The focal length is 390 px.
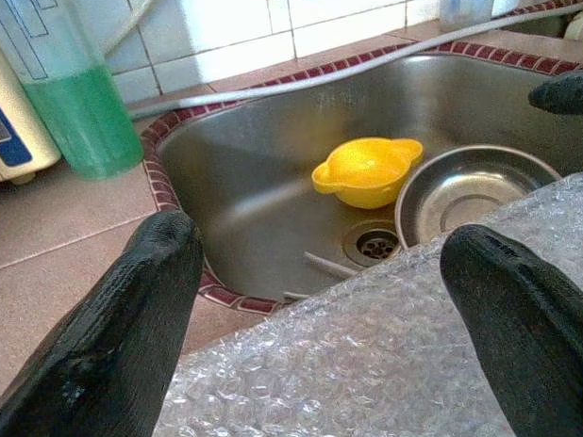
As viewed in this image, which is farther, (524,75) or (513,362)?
(524,75)

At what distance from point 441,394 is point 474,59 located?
0.463 meters

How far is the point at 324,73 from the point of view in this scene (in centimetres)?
47.3

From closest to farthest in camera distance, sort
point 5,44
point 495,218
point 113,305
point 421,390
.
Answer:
point 113,305, point 421,390, point 495,218, point 5,44

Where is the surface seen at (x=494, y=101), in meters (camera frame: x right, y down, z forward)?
(0.249, -0.144, 0.457)

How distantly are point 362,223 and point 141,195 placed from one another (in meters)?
0.266

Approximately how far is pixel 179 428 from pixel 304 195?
1.316ft

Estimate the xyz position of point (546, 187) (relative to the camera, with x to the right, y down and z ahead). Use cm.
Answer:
(12.9, -1.6, 18.9)

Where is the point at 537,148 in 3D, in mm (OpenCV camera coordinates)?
(284, -81, 430)

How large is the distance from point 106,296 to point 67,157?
29.1cm

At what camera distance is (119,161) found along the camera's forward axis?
0.316m

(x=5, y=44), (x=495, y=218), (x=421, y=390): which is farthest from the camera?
(x=5, y=44)

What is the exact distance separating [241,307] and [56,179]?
235mm

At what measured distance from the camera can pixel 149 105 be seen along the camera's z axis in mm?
422

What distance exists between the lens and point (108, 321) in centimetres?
6.1

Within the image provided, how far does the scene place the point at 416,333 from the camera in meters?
0.138

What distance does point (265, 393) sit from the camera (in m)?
0.130

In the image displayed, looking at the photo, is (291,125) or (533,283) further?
(291,125)

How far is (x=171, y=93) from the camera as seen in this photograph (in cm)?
47.8

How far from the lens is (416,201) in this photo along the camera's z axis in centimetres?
42.6

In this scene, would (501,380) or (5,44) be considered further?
(5,44)

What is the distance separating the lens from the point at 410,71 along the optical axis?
1.651 ft

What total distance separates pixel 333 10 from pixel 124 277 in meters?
0.555
